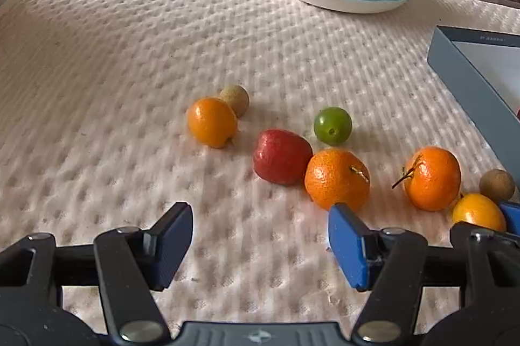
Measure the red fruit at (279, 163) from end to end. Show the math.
Actual size ≈ 3.2 cm
Endpoints: (273, 182), (290, 131)
Size in the image = √((290 - 273)² + (182 - 131)²) = 54 px
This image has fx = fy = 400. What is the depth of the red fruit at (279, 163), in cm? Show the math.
Distance = focal length · actual size / size in the image = 400 · 3.2 / 54 = 23.7 cm
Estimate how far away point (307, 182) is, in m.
0.227
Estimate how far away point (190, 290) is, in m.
0.184
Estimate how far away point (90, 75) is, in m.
0.319
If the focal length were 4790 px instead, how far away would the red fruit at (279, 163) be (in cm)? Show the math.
Distance = focal length · actual size / size in the image = 4790 · 3.2 / 54 = 283.9 cm
